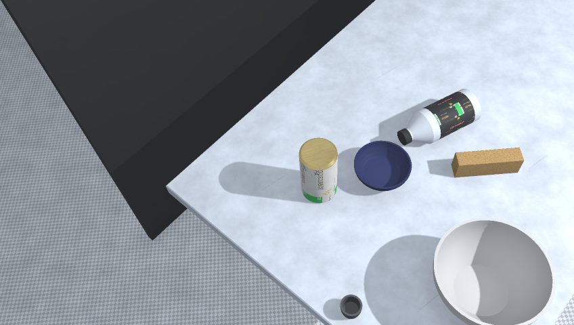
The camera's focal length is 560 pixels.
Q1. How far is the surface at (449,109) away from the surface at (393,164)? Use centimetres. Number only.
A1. 14.6

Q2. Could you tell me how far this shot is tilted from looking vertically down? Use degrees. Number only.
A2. 33

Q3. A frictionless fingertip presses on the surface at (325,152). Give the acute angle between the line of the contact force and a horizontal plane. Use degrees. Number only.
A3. 90

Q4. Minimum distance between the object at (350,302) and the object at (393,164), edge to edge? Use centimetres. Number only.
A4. 19.9

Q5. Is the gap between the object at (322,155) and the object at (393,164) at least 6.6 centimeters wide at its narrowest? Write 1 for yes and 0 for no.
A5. 0

